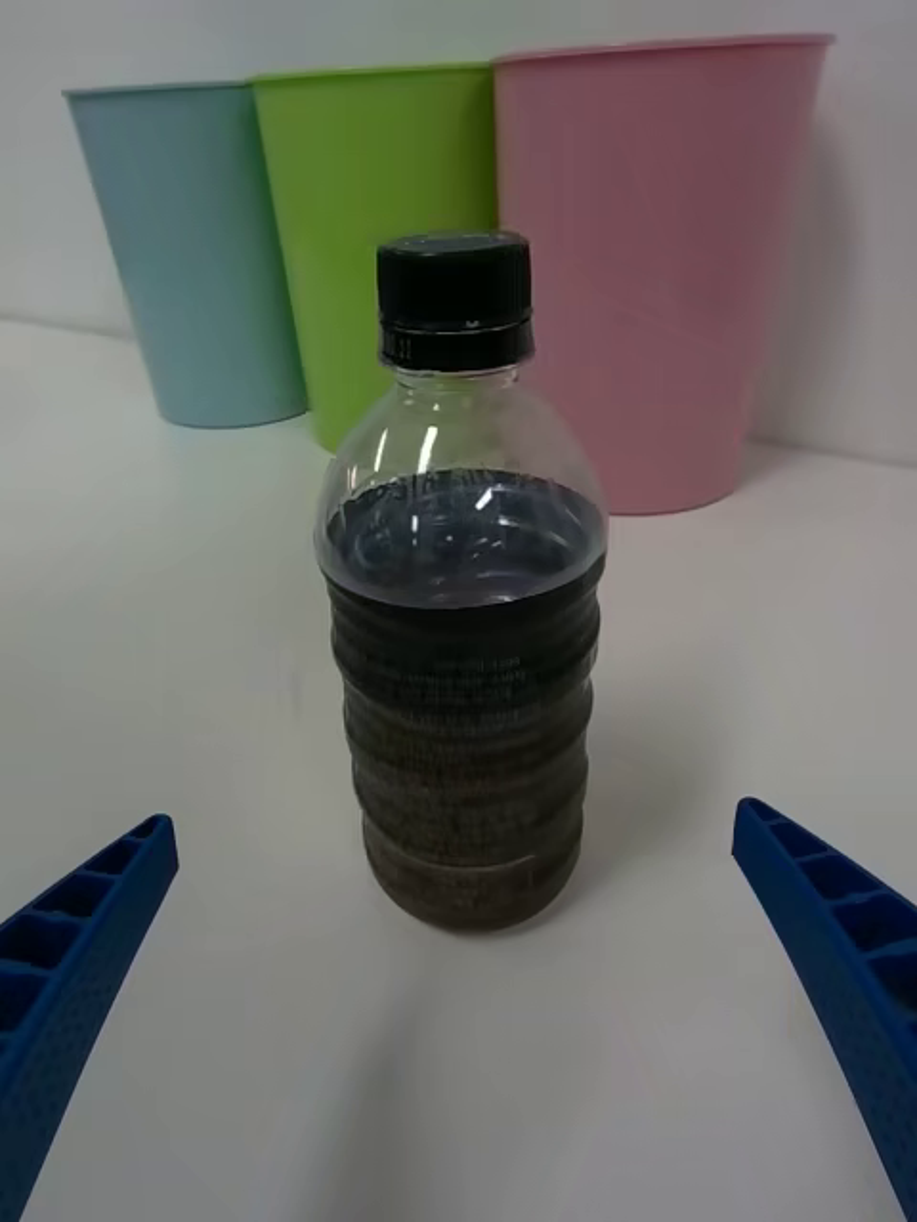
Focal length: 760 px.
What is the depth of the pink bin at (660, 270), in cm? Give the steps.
True span ≈ 22.6 cm
Edges: (661, 45), (676, 512)
Span in the image = √((676 - 661)² + (512 - 45)²) = 467 px
Distance = focal length × true span / span in the image = 760 × 22.6 / 467 = 36.8 cm
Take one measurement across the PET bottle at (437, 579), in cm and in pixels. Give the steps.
True span ≈ 6.2 cm
Edges: (322, 569), (596, 593)
Span in the image = √((596 - 322)² + (593 - 569)²) = 275 px
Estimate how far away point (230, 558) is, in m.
0.420
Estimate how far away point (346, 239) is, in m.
0.440
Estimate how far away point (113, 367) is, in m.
0.752
